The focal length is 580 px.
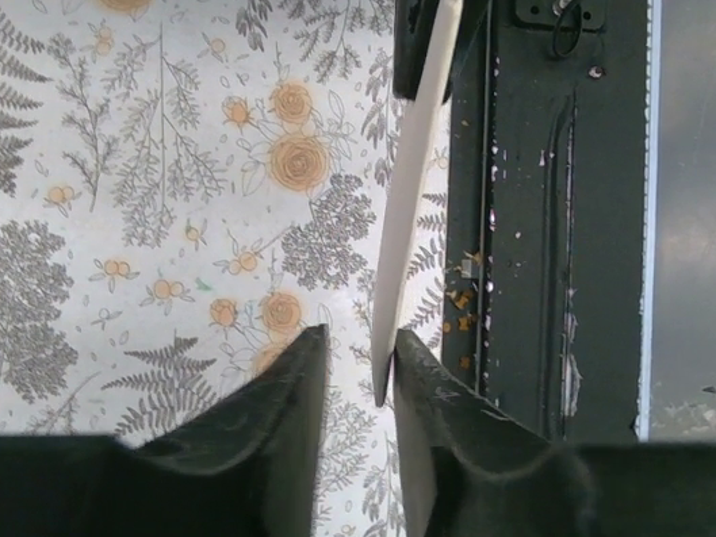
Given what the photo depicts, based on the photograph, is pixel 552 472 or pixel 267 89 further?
pixel 267 89

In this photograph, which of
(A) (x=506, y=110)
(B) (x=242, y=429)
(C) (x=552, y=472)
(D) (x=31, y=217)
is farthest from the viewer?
(A) (x=506, y=110)

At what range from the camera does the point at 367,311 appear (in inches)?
16.31

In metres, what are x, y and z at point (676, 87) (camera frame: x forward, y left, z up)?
(0.440, -0.244, 0.139)

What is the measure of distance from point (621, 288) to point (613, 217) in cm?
5.4

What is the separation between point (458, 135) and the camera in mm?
428

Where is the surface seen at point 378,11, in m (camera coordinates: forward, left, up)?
(0.418, -0.015, 0.185)

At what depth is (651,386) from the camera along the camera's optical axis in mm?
433

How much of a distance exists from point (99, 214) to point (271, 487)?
0.373 m

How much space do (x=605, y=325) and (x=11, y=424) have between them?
16.61 inches

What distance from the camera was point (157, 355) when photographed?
398mm

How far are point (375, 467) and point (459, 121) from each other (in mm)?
258

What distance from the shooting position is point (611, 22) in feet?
1.420

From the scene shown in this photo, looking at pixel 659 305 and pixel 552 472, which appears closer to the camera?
pixel 552 472

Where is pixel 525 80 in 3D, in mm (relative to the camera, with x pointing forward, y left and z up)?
(427, -124, 139)

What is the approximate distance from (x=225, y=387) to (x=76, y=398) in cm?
9.9

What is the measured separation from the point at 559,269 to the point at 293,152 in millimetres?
212

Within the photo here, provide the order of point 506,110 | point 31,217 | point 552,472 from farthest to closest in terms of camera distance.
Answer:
point 506,110 → point 31,217 → point 552,472

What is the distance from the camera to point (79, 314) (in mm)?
393

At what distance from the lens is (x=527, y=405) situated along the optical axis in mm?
424

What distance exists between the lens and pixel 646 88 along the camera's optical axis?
1.429ft

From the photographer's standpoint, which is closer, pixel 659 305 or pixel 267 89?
pixel 267 89

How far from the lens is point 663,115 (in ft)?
1.437
